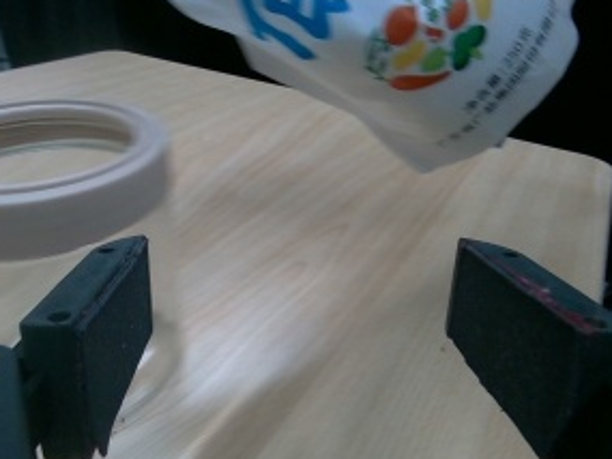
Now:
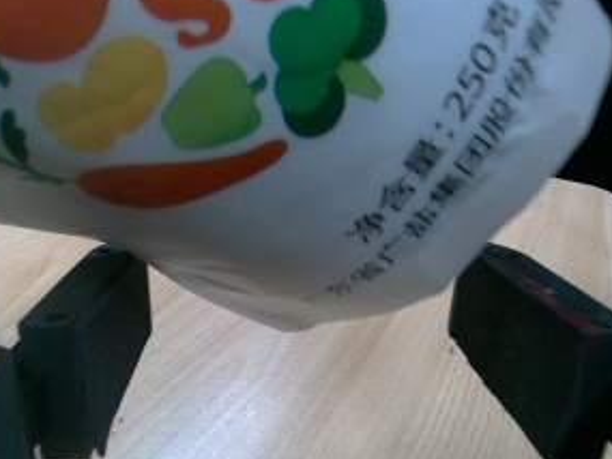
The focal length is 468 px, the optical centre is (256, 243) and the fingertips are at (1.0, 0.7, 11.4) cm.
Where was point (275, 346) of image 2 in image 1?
[334, 248]
